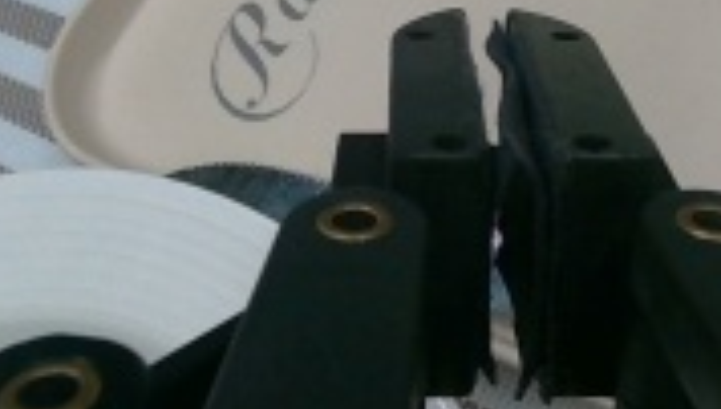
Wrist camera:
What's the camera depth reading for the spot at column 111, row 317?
From where the picture was taken, the spot at column 111, row 317 is about 7.1 inches away.
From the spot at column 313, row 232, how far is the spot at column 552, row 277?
Measured point to point, the spot at column 313, row 232 and the spot at column 552, row 277 are 1.0 inches apart.
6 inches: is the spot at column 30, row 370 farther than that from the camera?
nope
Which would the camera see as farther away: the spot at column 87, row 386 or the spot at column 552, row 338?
Given the spot at column 87, row 386 and the spot at column 552, row 338, the farther one from the lens is the spot at column 552, row 338.
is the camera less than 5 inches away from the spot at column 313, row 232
yep
